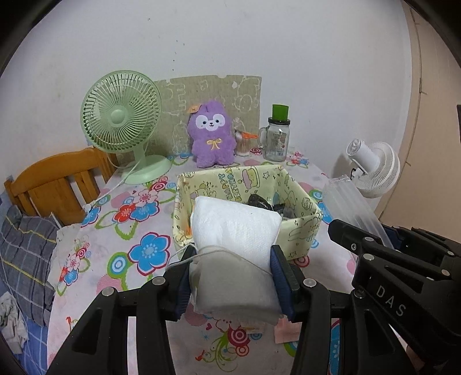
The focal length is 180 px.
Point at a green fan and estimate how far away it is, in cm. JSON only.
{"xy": [120, 108], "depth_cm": 29.6}
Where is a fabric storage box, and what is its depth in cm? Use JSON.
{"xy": [269, 181], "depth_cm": 33.9}
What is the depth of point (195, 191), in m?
0.320
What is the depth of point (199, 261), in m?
0.086
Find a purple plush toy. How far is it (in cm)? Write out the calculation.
Pixel: (209, 127)
Edge pixels: (191, 138), (230, 130)
Span in pixels = sqrt((230 - 191)**2 + (138 - 130)**2) = 40 px
True span ~ 12.0 cm
Depth = focal length * true span / span in pixels = 180 * 12.0 / 40 = 54.0 cm
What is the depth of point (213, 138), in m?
0.496
